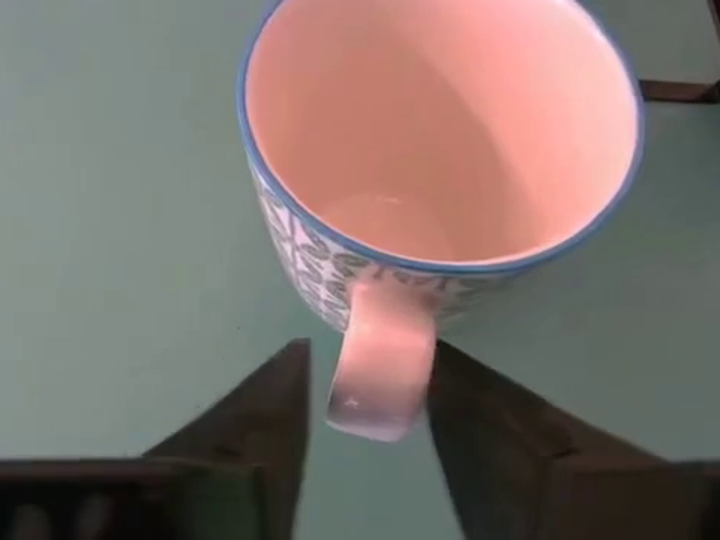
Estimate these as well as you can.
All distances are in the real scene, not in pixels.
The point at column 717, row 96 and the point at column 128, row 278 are 11 inches apart.
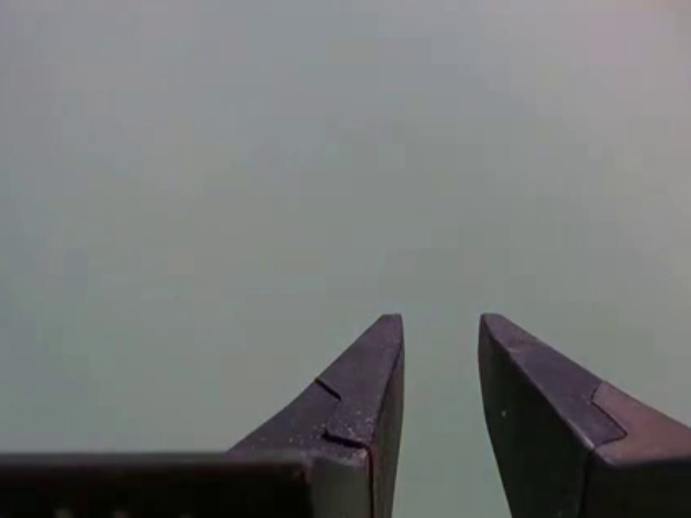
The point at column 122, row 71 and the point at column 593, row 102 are 9 inches apart.
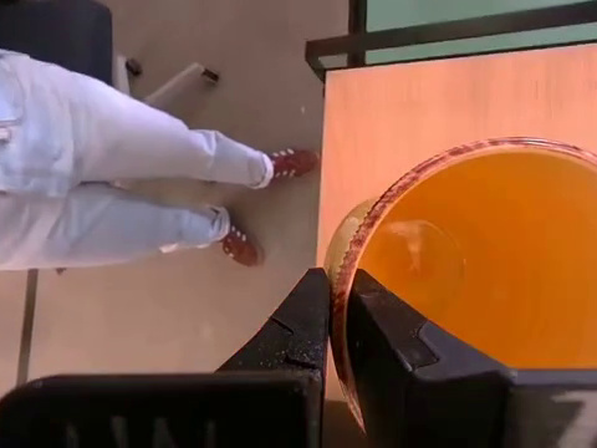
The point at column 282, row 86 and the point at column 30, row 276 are 57 inches apart.
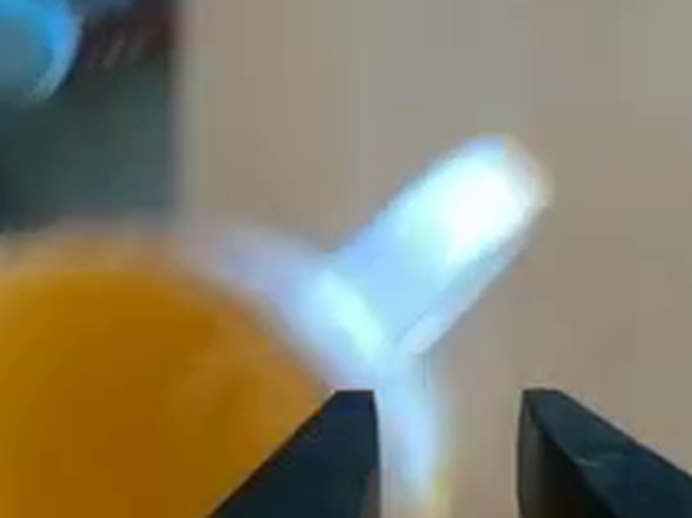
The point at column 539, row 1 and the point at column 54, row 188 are 44 inches apart.
